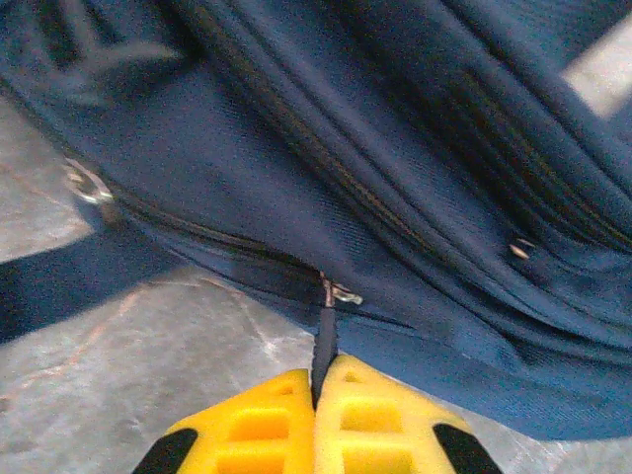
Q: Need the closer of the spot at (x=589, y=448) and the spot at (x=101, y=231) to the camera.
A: The spot at (x=101, y=231).
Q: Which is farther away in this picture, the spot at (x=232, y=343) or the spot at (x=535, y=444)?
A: The spot at (x=535, y=444).
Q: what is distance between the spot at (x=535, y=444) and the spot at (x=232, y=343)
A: Around 145 mm.
